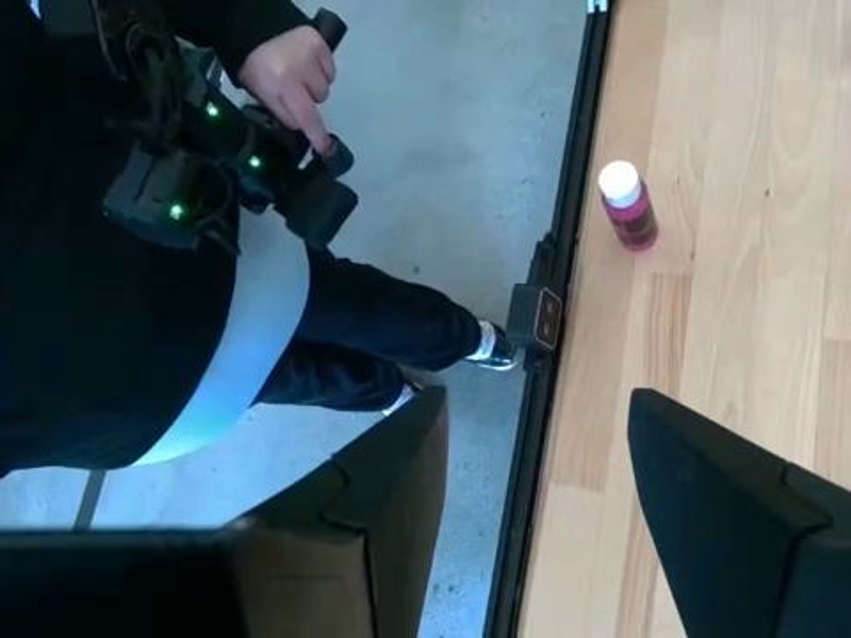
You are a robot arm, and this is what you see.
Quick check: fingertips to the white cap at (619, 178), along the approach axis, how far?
Roughly 12.2 inches
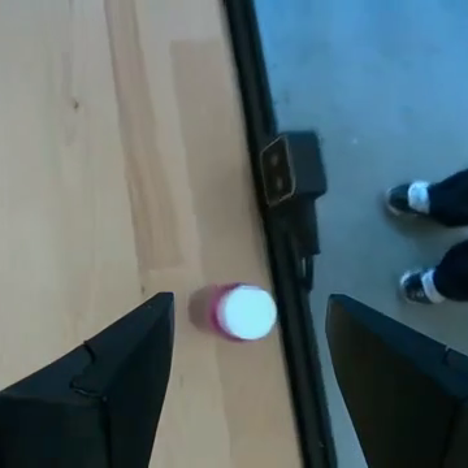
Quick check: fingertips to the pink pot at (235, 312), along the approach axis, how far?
Roughly 3.6 inches
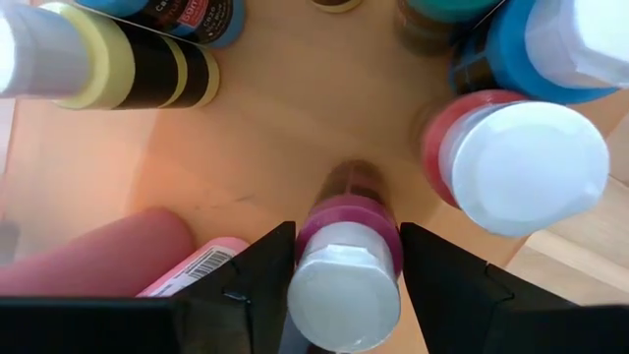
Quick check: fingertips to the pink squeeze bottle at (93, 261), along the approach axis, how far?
Roughly 0.9 inches
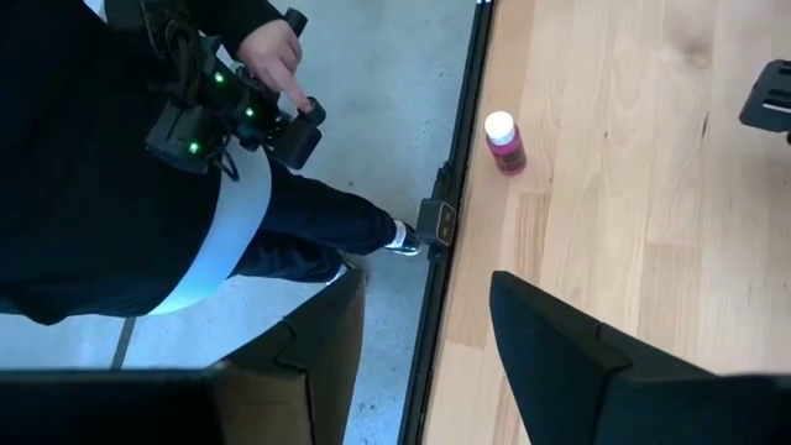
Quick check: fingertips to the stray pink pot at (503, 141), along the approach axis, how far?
Roughly 11.7 inches
